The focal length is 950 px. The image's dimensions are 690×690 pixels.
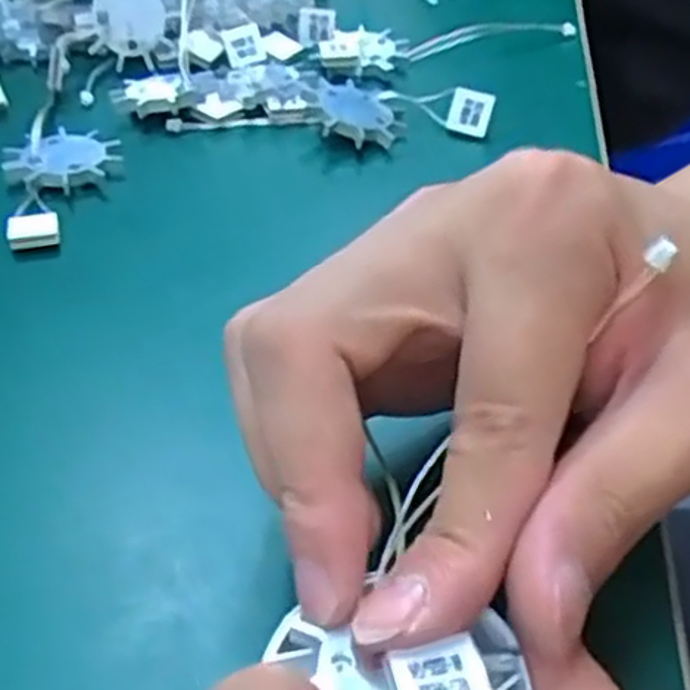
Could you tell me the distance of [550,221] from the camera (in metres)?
0.175

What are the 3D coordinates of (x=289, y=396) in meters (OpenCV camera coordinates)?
(-0.010, 0.009, 0.169)

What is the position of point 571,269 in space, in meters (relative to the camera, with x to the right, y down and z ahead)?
(0.041, -0.014, 0.175)

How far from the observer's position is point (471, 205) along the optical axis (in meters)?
0.189

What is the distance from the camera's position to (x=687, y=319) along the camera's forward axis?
0.621 ft

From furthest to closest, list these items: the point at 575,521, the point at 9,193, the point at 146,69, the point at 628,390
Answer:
1. the point at 146,69
2. the point at 9,193
3. the point at 628,390
4. the point at 575,521

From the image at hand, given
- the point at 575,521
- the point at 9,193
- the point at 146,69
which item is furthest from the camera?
the point at 146,69

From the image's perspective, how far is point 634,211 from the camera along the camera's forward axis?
184 millimetres

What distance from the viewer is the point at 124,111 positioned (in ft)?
1.195

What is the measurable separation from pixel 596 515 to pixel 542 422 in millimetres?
19

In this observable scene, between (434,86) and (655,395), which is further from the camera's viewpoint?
(434,86)

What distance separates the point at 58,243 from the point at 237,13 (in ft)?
0.476

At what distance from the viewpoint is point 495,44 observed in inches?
16.59

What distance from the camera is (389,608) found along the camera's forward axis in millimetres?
159

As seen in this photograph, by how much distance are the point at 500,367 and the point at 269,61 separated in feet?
0.861

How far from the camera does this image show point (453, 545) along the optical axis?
164mm

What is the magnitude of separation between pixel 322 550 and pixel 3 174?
8.82 inches

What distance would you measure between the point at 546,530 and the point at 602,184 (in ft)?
0.219

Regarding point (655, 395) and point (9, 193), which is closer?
point (655, 395)

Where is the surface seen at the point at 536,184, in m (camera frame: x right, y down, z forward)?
(0.035, -0.029, 0.177)

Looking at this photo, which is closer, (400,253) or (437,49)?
(400,253)

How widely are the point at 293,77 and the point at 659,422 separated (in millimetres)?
245

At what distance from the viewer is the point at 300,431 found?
169 mm
